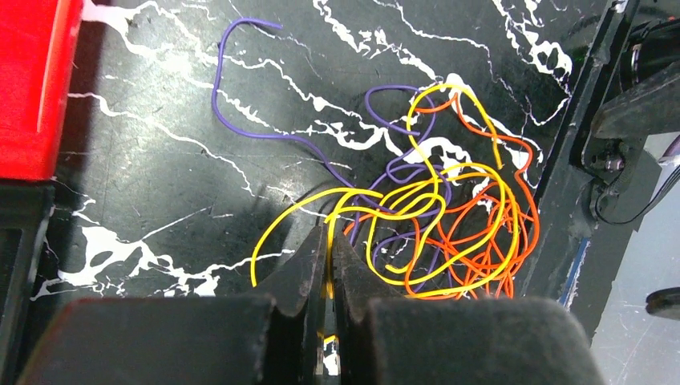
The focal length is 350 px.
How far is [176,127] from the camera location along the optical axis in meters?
0.159

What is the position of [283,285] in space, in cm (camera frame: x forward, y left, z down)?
(8.6, 1.2, 2.2)

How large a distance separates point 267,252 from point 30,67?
119 mm

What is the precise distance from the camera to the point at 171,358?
0.099ft

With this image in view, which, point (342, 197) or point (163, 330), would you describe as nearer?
point (163, 330)

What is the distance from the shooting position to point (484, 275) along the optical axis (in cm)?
23.2

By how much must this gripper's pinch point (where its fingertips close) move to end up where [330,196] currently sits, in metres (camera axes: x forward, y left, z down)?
(0.043, -0.001, -0.017)

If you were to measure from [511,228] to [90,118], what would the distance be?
0.838 feet

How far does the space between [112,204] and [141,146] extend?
29 mm

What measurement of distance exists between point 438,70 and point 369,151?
6.9cm

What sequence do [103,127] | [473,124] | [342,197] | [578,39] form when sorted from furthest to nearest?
[578,39] > [473,124] > [342,197] > [103,127]

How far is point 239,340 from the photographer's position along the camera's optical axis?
3.2cm

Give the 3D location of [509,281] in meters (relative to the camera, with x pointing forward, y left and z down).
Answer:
(0.246, -0.125, 0.061)

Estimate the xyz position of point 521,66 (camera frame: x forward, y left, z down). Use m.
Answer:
(0.237, -0.129, -0.089)

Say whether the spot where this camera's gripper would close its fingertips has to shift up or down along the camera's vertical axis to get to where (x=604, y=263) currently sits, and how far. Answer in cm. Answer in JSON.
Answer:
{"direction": "down", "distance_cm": 4.0}

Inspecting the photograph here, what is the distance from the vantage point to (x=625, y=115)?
4.37 inches

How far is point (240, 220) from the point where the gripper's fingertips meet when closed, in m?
0.052

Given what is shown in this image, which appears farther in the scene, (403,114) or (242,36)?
(403,114)

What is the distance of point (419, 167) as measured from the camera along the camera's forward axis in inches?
8.28

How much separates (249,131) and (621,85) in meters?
0.292

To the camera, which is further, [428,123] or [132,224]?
[428,123]

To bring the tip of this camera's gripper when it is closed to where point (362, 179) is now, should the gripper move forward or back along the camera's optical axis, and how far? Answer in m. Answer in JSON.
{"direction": "forward", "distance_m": 0.049}

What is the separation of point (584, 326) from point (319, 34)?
0.316 m

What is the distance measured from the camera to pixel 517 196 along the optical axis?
24.7 cm

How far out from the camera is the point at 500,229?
0.802 feet

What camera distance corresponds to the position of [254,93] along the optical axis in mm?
171

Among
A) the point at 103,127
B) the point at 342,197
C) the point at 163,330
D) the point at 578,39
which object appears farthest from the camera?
the point at 578,39
